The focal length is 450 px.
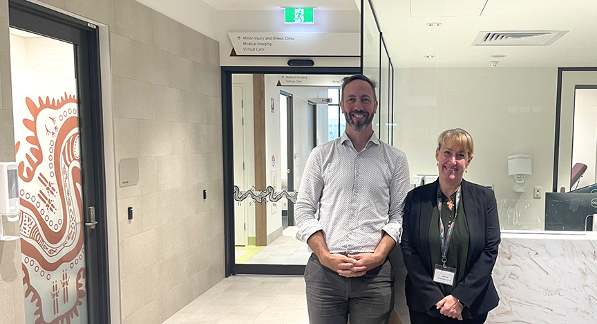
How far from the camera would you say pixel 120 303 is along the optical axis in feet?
10.5

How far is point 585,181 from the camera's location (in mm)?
2152

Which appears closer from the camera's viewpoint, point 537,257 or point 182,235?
point 537,257

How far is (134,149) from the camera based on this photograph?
330 centimetres

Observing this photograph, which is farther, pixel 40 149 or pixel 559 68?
pixel 40 149

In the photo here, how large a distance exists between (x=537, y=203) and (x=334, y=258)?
1.10m

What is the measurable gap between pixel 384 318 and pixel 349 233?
15.3 inches

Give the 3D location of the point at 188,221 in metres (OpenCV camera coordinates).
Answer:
(-1.02, 0.56, 4.18)

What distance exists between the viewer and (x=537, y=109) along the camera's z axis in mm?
2168

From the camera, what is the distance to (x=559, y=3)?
2.09 metres

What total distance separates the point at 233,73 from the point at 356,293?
11.5 feet

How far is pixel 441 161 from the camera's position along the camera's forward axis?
187cm

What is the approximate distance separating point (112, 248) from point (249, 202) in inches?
81.4

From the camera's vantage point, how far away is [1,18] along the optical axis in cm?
203

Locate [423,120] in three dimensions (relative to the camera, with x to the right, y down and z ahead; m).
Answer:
(0.64, -0.21, 2.29)

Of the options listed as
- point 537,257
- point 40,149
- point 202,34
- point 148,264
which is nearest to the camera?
point 537,257

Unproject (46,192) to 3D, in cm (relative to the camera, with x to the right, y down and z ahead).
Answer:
(-150, 18, 268)

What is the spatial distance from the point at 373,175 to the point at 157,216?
225 centimetres

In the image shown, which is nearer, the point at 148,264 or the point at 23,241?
the point at 23,241

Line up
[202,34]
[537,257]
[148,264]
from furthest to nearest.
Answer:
[202,34] > [148,264] > [537,257]

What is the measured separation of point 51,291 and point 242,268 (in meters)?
2.53

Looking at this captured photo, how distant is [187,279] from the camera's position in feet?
13.7

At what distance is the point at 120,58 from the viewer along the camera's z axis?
10.3 ft
